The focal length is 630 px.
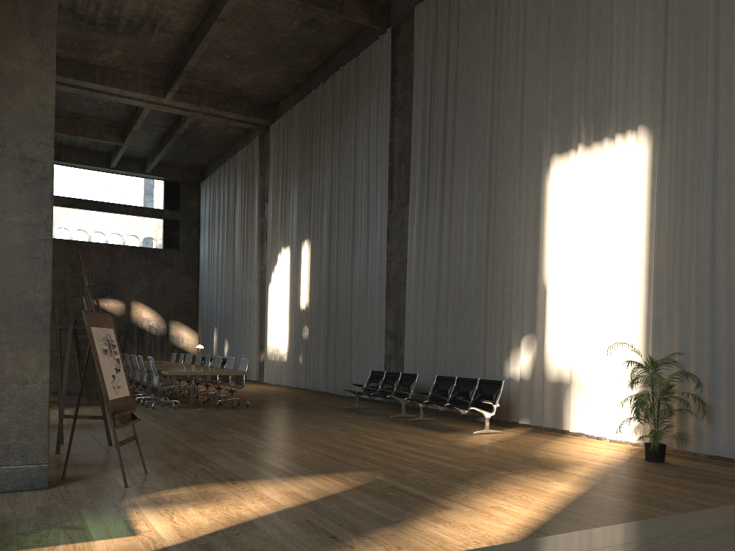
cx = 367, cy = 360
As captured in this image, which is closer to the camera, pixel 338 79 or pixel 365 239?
pixel 365 239

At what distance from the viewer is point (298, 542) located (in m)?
4.09

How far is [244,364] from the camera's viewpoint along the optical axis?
13.2 m

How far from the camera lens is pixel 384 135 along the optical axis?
48.1 feet

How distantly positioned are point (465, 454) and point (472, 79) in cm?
768

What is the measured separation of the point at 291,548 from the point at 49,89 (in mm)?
4300

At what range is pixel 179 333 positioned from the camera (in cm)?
2909

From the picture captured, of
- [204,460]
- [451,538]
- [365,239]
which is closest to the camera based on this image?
[451,538]

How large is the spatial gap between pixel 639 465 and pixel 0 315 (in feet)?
21.9

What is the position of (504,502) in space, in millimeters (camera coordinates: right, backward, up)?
(1158, -5315, -1196)

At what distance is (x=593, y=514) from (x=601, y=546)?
208cm

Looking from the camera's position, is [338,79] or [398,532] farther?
[338,79]

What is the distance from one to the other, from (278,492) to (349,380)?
10.5 metres

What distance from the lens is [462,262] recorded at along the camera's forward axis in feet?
39.6

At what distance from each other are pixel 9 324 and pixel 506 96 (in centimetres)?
907

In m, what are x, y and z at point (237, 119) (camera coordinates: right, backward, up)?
(-4.36, -21.23, 8.12)

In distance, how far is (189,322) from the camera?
96.2 ft

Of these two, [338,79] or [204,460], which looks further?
[338,79]

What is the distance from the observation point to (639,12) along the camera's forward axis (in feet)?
28.8

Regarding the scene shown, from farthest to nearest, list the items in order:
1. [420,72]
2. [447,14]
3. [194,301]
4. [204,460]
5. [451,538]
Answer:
[194,301] → [420,72] → [447,14] → [204,460] → [451,538]

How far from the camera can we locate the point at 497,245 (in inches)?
443

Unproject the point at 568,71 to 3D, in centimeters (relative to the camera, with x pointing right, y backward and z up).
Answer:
(314, -985, 452)

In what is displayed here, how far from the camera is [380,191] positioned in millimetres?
14769
